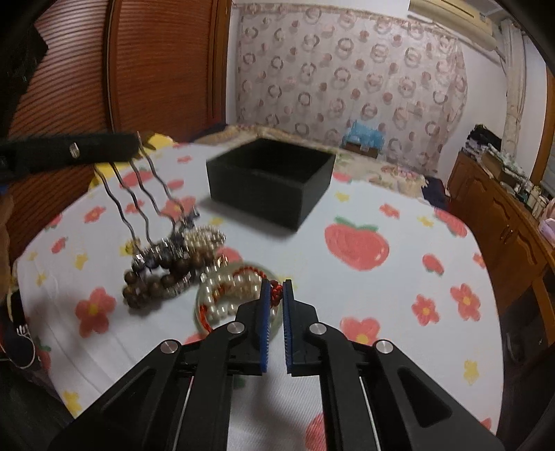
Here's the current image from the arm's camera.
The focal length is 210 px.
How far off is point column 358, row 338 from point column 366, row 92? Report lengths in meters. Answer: The Euclidean distance from point column 366, row 92 to point column 358, row 338 measures 2.113 m.
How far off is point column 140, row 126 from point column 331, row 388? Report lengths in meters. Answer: The Euclidean distance from point column 331, row 388 to point column 140, row 126 measures 1.132 m.
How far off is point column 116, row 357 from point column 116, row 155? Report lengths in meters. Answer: The Euclidean distance from point column 116, row 155 to point column 116, row 357 measures 0.152 m.
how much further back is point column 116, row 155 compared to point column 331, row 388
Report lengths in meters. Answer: The camera's distance to point column 116, row 155 is greater than its distance to point column 331, row 388 by 0.041 m.
